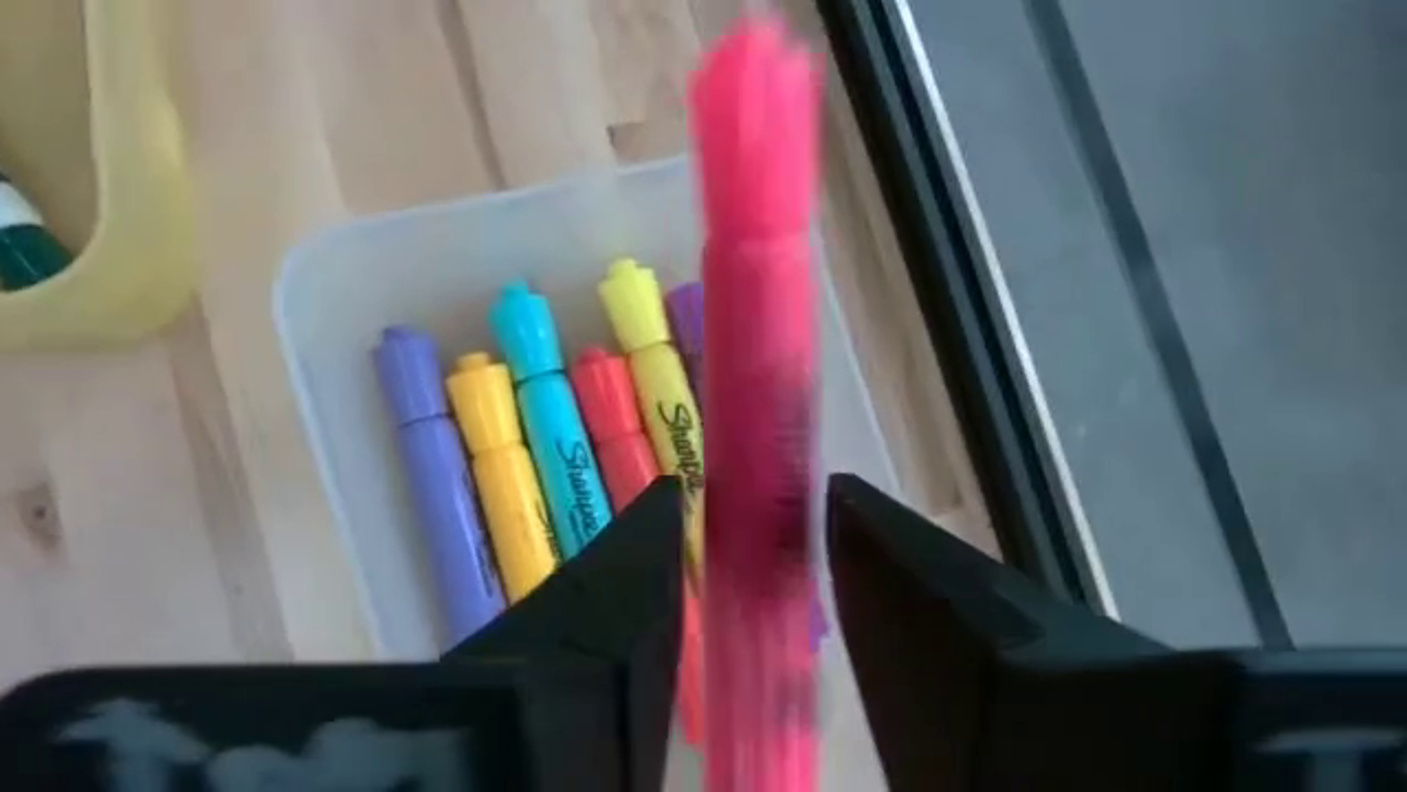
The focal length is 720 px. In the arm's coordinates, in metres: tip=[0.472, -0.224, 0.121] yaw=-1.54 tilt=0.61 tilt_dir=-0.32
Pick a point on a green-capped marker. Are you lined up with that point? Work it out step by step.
Green-capped marker: at (36, 256)
Where the gripper would land if lowered straight down: (768, 515)
Error right in the image ≈ -0.164 m
Error up in the image ≈ 0.067 m
Image right, in the arm's axes = (cos(yaw), sin(yaw)) = (cos(-1.54), sin(-1.54)) = (0.031, -1.000)
Image up, in the arm's axes = (-sin(yaw), cos(yaw)) = (1.000, 0.031)
Move = error right * image right + error up * image up = -0.164 * (0.031, -1.000) + 0.067 * (1.000, 0.031) = (0.062, 0.166) m
New position = tip + move = (0.472, -0.224) + (0.062, 0.166) = (0.534, -0.058) m
Length of the move = sqrt(0.062^2 + 0.166^2) = 0.177 m
Lined up (within 0.02 m)? 0.177 >= 0.02, so no
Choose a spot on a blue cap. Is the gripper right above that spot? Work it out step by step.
Blue cap: at (519, 317)
Where the gripper would land if lowered straight down: (768, 515)
Error right in the image ≈ -0.040 m
Error up in the image ≈ 0.061 m
Image right, in the arm's axes = (cos(yaw), sin(yaw)) = (cos(-1.54), sin(-1.54)) = (0.031, -1.000)
Image up, in the arm's axes = (-sin(yaw), cos(yaw)) = (1.000, 0.031)
Move = error right * image right + error up * image up = -0.040 * (0.031, -1.000) + 0.061 * (1.000, 0.031) = (0.060, 0.042) m
New position = tip + move = (0.472, -0.224) + (0.060, 0.042) = (0.532, -0.182) m
Length of the move = sqrt(0.060^2 + 0.042^2) = 0.073 m
Lined up (within 0.02 m)? 0.073 >= 0.02, so no
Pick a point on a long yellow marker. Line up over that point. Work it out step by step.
Long yellow marker: at (480, 386)
Where the gripper would land if lowered straight down: (768, 515)
Error right in the image ≈ -0.051 m
Error up in the image ≈ 0.041 m
Image right, in the arm's axes = (cos(yaw), sin(yaw)) = (cos(-1.54), sin(-1.54)) = (0.031, -1.000)
Image up, in the arm's axes = (-sin(yaw), cos(yaw)) = (1.000, 0.031)
Move = error right * image right + error up * image up = -0.051 * (0.031, -1.000) + 0.041 * (1.000, 0.031) = (0.039, 0.052) m
New position = tip + move = (0.472, -0.224) + (0.039, 0.052) = (0.511, -0.172) m
Length of the move = sqrt(0.039^2 + 0.052^2) = 0.065 m
Already lined up (within 0.02 m)? 0.065 >= 0.02, so no
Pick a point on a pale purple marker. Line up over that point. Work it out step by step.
Pale purple marker: at (407, 353)
Where the gripper would land if lowered straight down: (768, 515)
Error right in the image ≈ -0.072 m
Error up in the image ≈ 0.048 m
Image right, in the arm's axes = (cos(yaw), sin(yaw)) = (cos(-1.54), sin(-1.54)) = (0.031, -1.000)
Image up, in the arm's axes = (-sin(yaw), cos(yaw)) = (1.000, 0.031)
Move = error right * image right + error up * image up = -0.072 * (0.031, -1.000) + 0.048 * (1.000, 0.031) = (0.046, 0.073) m
New position = tip + move = (0.472, -0.224) + (0.046, 0.073) = (0.518, -0.151) m
Length of the move = sqrt(0.046^2 + 0.073^2) = 0.086 m
Already lined up (within 0.02 m)? 0.086 >= 0.02, so no
